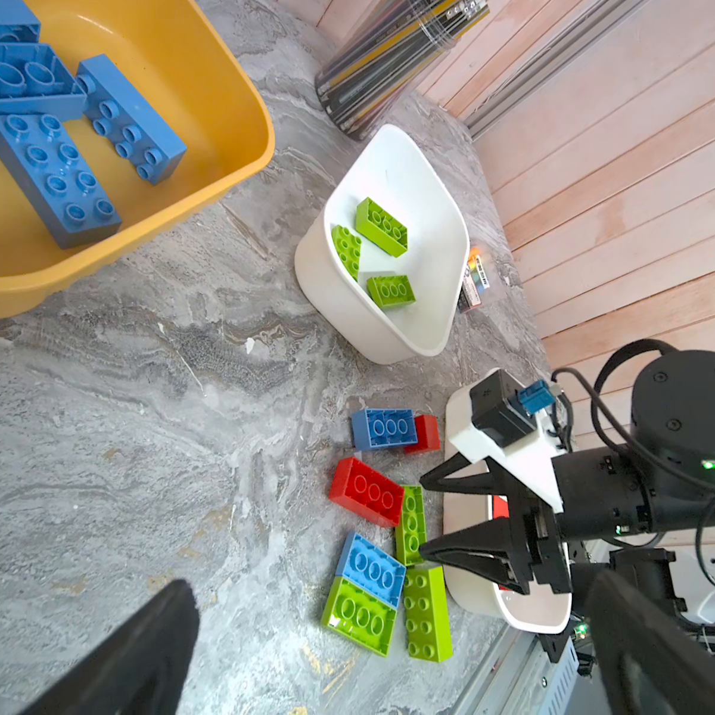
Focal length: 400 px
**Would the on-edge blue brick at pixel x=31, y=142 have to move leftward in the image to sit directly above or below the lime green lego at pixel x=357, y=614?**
no

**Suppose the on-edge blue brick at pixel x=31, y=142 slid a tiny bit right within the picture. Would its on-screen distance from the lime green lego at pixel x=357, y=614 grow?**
no

